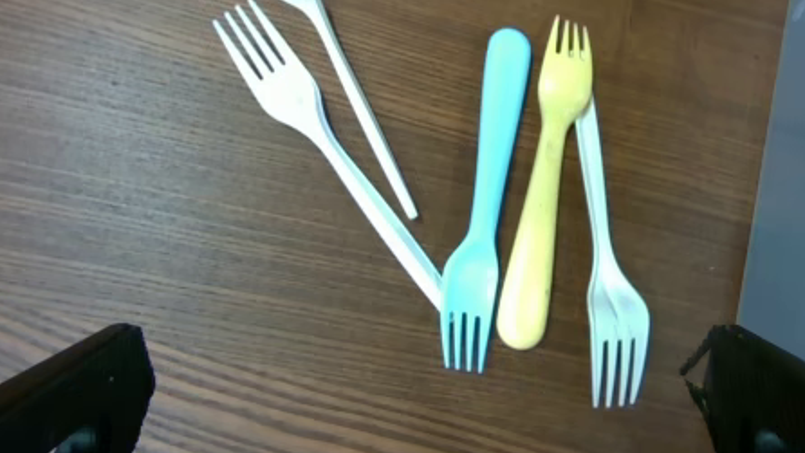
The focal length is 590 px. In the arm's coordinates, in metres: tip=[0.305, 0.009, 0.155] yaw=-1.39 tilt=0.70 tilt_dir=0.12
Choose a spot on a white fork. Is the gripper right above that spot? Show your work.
White fork: pixel (619, 314)
Spot straight below the gripper: (405, 313)
Error right in the image ≈ 0.097 m
Error up in the image ≈ 0.000 m
Image right, in the arm's axes = (cos(yaw), sin(yaw)) = (cos(-1.39), sin(-1.39)) = (0.180, -0.984)
Image up, in the arm's axes = (-sin(yaw), cos(yaw)) = (0.984, 0.180)
Move = error right × image right + error up × image up = 0.097 × (0.180, -0.984) + 0.000 × (0.984, 0.180) = (0.017, -0.095) m
Goal = tip + move = (0.305, 0.009) + (0.017, -0.095) = (0.322, -0.086) m
Distance to move = √(0.017² + (-0.095)²) = 0.097 m
Lined up (within 0.02 m)? 0.097 ≥ 0.02, so no
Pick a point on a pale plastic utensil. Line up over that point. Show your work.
Pale plastic utensil: pixel (471, 268)
Spot straight below the gripper: (405, 313)
Error right in the image ≈ 0.029 m
Error up in the image ≈ 0.019 m
Image right, in the arm's axes = (cos(yaw), sin(yaw)) = (cos(-1.39), sin(-1.39)) = (0.180, -0.984)
Image up, in the arm's axes = (-sin(yaw), cos(yaw)) = (0.984, 0.180)
Move = error right × image right + error up × image up = 0.029 × (0.180, -0.984) + 0.019 × (0.984, 0.180) = (0.024, -0.025) m
Goal = tip + move = (0.305, 0.009) + (0.024, -0.025) = (0.329, -0.016) m
Distance to move = √(0.024² + (-0.025)²) = 0.035 m
Already lined up (within 0.02 m)? 0.035 ≥ 0.02, so no
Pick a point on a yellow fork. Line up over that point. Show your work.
Yellow fork: pixel (567, 71)
Spot straight below the gripper: (405, 313)
Error right in the image ≈ 0.076 m
Error up in the image ≈ 0.113 m
Image right, in the arm's axes = (cos(yaw), sin(yaw)) = (cos(-1.39), sin(-1.39)) = (0.180, -0.984)
Image up, in the arm's axes = (-sin(yaw), cos(yaw)) = (0.984, 0.180)
Move = error right × image right + error up × image up = 0.076 × (0.180, -0.984) + 0.113 × (0.984, 0.180) = (0.125, -0.054) m
Goal = tip + move = (0.305, 0.009) + (0.125, -0.054) = (0.430, -0.045) m
Distance to move = √(0.125² + (-0.054)²) = 0.136 m
Already lined up (within 0.02 m)? 0.136 ≥ 0.02, so no
